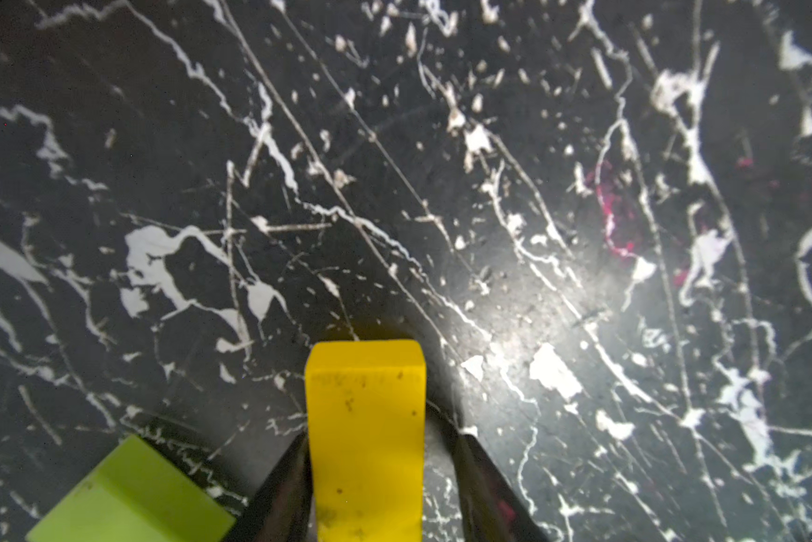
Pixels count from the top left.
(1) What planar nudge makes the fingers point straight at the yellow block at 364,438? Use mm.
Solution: 7 mm to the left / 18 mm up.
